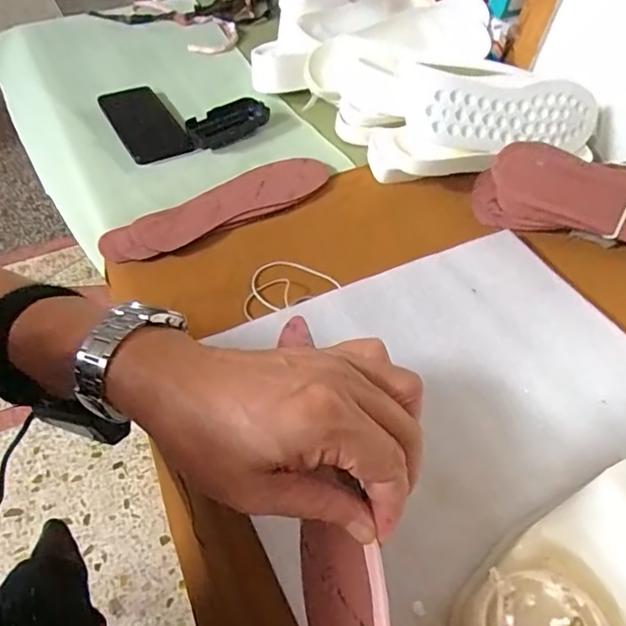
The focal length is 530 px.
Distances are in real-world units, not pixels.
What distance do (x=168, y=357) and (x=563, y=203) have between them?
464 millimetres

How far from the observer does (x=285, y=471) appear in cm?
24.2

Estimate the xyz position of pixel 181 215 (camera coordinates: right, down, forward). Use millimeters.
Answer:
(-144, -106, 565)

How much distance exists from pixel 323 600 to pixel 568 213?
18.30 inches

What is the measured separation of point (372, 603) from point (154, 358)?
0.156 m

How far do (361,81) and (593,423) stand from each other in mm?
460

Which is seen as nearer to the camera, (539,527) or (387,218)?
(539,527)

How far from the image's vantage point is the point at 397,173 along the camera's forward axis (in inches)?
24.65

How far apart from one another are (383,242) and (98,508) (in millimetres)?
834

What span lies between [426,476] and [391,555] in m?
0.069

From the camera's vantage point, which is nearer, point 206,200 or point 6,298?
point 6,298

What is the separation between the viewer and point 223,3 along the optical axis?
3.004 ft

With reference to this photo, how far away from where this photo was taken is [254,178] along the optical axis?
2.035 feet

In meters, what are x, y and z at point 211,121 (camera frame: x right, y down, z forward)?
(-0.131, -0.246, 0.669)

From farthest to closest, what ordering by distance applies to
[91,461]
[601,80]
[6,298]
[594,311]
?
[91,461] → [601,80] → [594,311] → [6,298]

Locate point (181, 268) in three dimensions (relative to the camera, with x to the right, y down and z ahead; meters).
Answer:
(-0.134, -0.045, 0.525)

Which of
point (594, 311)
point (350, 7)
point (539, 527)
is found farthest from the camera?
point (350, 7)

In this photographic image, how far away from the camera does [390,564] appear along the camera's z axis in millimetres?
352

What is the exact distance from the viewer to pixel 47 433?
111.4cm

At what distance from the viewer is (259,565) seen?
1.276ft

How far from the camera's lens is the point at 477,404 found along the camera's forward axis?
448mm

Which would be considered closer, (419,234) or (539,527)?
(539,527)

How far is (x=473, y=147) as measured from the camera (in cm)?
60.9
